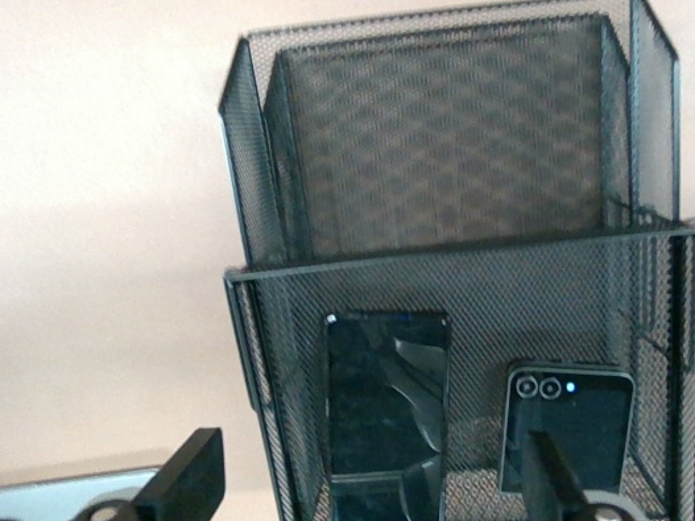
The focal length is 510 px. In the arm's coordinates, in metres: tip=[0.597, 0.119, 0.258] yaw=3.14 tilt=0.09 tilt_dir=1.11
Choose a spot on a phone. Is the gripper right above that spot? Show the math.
Phone: at (389, 358)
Going straight down, the gripper lands at: (400, 318)
Gap right in the picture: about -0.006 m
Gap up in the picture: about -0.023 m
Picture right, in the arm's axes = (cos(yaw), sin(yaw)) = (cos(3.14), sin(3.14)) = (-1.000, 0.002)
Picture up, in the arm's axes = (-sin(yaw), cos(yaw)) = (-0.002, -1.000)
Move = gap right * picture right + gap up * picture up = -0.006 * (-1.000, 0.002) + (-0.023) * (-0.002, -1.000) = (0.006, 0.023) m
New position = tip + move = (0.597, 0.119) + (0.006, 0.023) = (0.603, 0.142) m
Length of the move = sqrt(0.006^2 + 0.023^2) = 0.024 m
Lined up (within 0.02 m)? 0.024 >= 0.02, so no
